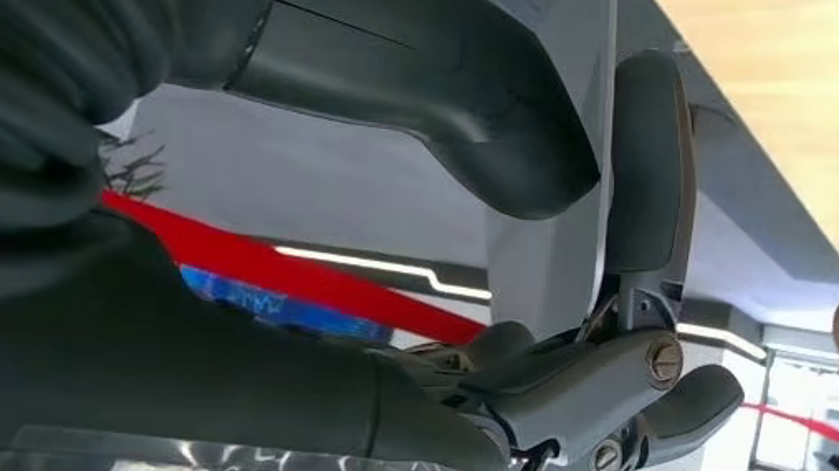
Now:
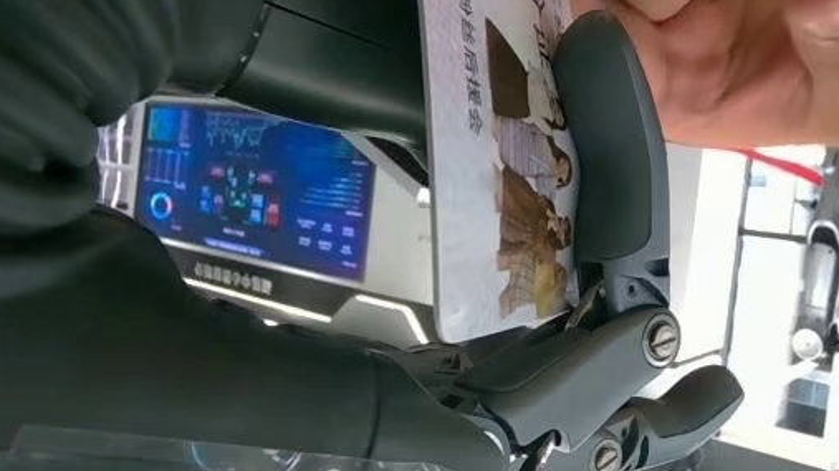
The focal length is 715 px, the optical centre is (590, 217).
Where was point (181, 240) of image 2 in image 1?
hidden
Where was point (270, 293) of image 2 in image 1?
hidden
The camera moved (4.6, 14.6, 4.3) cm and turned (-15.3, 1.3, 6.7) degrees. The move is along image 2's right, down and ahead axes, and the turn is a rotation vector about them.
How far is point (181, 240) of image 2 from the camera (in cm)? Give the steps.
In image 1: hidden, so can't triangulate
Depth by eye ≈ 657.4 cm
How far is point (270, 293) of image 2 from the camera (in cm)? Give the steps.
In image 1: hidden, so can't triangulate
Depth by eye ≈ 609.6 cm
